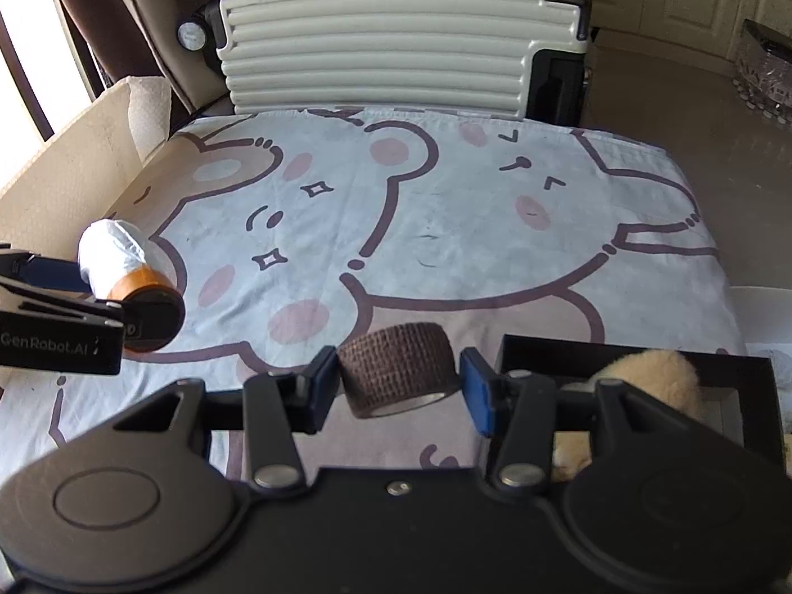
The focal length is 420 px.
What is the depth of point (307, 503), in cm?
5.0
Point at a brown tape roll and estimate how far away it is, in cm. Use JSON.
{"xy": [395, 369], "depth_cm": 12.3}
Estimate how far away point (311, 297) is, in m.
0.342
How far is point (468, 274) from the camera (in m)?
0.348
